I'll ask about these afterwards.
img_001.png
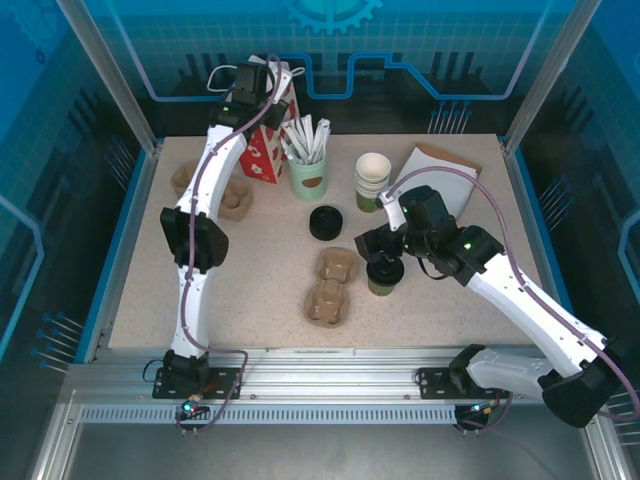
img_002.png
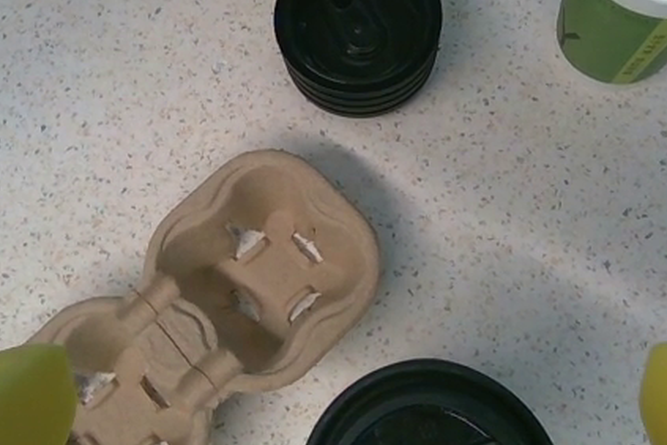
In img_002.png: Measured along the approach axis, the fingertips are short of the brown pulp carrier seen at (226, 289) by 0.199 m.
